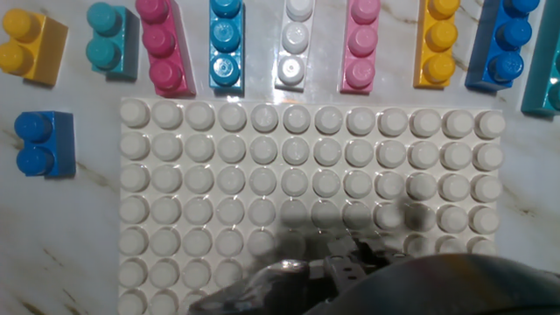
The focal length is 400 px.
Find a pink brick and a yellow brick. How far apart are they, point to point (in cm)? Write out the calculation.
Pink brick: pixel (362, 18), depth ≈ 38.6 cm
Yellow brick: pixel (434, 68), depth ≈ 38.5 cm
Offset across the image ≈ 8.5 cm
Depth offset = 38.6 - 38.5 = 0.1 cm
Straight-line distance = √(offset across the image² + depth offset²) = √(8.5² + 0.1²) = 8.5 cm
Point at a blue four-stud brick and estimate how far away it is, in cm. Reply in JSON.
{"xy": [111, 51], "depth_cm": 36.3}
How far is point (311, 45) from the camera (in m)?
0.42
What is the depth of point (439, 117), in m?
0.39
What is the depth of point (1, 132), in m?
0.42
